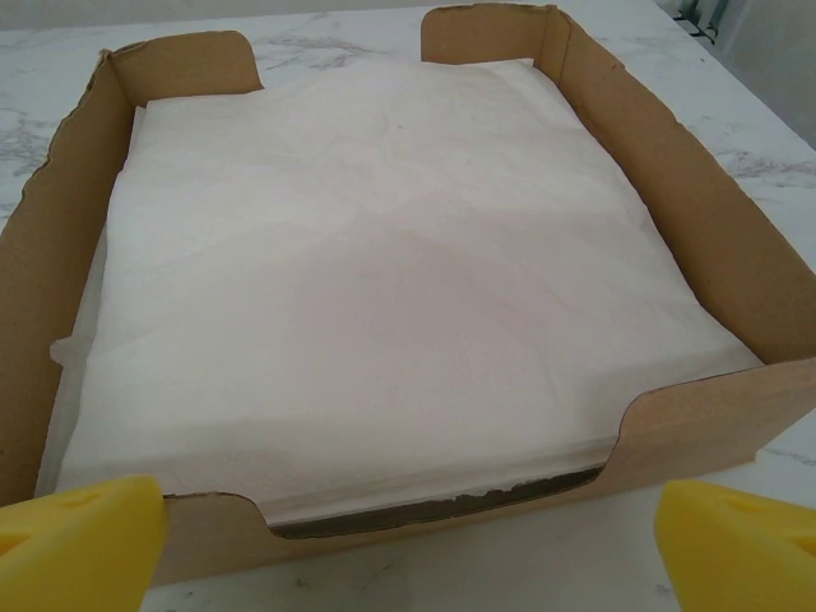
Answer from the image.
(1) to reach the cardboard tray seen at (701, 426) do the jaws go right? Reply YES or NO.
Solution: YES
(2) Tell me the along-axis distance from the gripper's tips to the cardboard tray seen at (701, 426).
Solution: 0.026m
